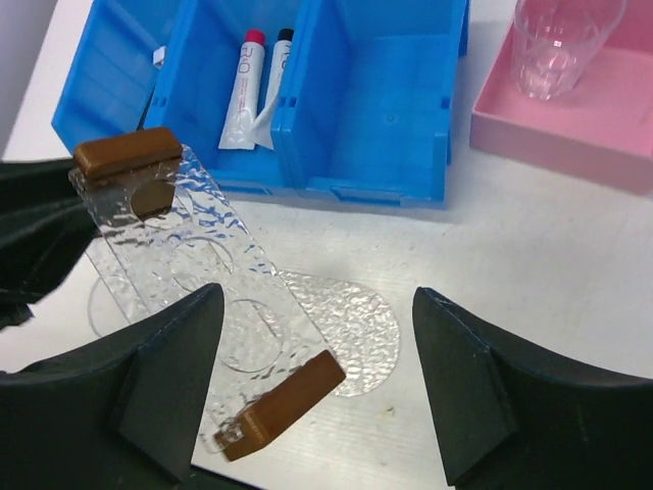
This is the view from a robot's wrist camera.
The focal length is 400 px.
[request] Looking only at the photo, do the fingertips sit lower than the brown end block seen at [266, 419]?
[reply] No.
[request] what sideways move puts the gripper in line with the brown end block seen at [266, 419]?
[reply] Roughly 0.9 inches to the left.
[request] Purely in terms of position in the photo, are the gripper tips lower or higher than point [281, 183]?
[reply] In the photo, the gripper tips appear lower than point [281, 183].
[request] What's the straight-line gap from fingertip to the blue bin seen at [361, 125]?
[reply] I estimate 14.3 inches.
